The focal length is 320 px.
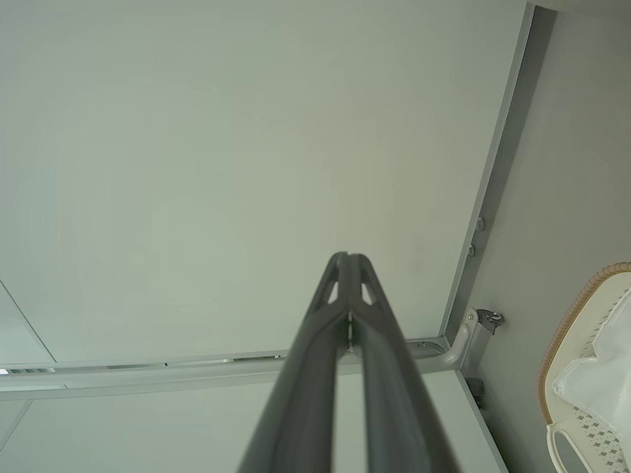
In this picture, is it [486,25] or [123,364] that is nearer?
[486,25]

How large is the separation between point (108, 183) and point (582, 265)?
0.942 m

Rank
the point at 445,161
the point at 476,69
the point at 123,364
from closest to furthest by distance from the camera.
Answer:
the point at 476,69 < the point at 445,161 < the point at 123,364

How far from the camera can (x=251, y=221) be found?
769 mm

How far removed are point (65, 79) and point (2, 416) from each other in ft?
2.675

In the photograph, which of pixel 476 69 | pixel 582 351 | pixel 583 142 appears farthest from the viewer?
pixel 476 69

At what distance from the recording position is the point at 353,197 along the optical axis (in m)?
0.748

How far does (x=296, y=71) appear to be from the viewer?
61.2 centimetres

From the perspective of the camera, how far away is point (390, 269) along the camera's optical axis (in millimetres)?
862

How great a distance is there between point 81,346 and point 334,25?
1.065 meters

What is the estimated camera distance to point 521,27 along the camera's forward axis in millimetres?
568

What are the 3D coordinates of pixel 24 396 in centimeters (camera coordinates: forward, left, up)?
(84.6, 74.8, -41.2)

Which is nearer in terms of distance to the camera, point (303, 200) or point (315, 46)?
point (315, 46)

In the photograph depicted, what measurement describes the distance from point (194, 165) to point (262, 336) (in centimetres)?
52.5

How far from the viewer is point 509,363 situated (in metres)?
0.769

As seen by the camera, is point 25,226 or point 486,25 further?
point 25,226

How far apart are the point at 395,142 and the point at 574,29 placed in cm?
37.2

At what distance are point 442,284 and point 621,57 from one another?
622 mm

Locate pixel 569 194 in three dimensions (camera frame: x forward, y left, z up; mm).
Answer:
(565, -475, 79)

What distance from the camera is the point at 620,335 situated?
15.48 inches

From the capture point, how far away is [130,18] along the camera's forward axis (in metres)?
0.557

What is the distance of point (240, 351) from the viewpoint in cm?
98.8

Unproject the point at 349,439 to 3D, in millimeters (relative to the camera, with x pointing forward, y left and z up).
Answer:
(744, -79, -472)
